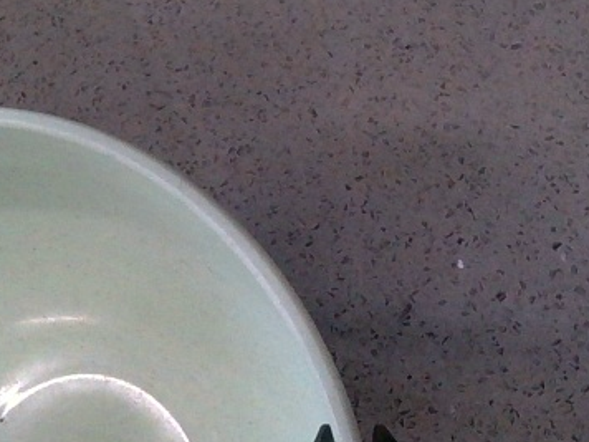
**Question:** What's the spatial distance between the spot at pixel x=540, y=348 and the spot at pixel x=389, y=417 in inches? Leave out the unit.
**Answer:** 1.9

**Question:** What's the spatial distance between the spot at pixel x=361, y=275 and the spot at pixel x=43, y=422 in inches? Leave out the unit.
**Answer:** 4.0

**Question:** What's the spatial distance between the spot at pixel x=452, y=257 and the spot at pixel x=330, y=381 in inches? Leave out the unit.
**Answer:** 5.0

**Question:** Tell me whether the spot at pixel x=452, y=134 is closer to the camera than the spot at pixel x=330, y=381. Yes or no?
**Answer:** no

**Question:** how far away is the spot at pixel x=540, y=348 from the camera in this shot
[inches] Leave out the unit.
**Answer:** 7.4

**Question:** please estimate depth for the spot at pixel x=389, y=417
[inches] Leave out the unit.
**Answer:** 7.2

